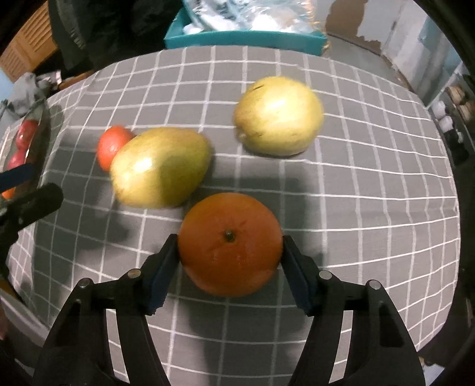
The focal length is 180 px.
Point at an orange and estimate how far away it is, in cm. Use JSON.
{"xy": [230, 237], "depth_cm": 8.9}
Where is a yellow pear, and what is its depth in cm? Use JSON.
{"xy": [159, 168], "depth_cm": 10.7}
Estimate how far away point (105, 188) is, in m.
0.16
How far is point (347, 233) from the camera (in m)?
0.14
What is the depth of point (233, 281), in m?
0.09
